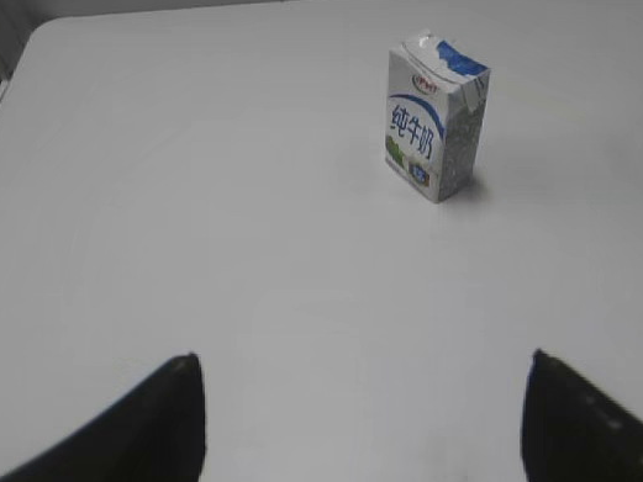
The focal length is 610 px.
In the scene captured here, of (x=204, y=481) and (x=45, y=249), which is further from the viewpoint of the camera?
(x=45, y=249)

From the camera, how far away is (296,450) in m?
0.347

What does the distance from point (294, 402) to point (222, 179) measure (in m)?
0.204

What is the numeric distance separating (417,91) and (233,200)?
0.542ft

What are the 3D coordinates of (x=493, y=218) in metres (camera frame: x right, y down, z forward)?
(0.127, -0.016, 0.443)

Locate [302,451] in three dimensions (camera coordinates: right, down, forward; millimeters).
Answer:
(-10, 120, 346)

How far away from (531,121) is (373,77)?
0.150 m

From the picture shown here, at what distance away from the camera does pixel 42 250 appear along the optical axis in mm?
459

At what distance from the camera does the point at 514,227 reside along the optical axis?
1.433ft

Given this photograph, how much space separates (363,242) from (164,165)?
18.5 centimetres

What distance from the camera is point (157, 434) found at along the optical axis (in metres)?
0.097

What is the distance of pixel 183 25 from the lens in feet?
2.110

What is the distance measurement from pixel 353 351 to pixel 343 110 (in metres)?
0.241

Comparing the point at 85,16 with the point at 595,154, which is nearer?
the point at 595,154

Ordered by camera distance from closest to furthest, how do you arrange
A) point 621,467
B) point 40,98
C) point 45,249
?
1. point 621,467
2. point 45,249
3. point 40,98

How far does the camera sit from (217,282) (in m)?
0.427

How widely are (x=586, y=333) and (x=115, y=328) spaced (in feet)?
1.000

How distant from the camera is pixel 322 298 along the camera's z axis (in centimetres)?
41.1

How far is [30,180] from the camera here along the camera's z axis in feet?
1.670

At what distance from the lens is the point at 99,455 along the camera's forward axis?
8.4cm

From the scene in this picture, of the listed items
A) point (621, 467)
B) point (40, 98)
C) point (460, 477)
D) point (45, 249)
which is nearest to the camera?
point (621, 467)

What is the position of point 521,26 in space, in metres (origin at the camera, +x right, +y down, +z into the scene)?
(0.199, -0.214, 0.600)

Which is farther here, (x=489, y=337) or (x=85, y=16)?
(x=85, y=16)
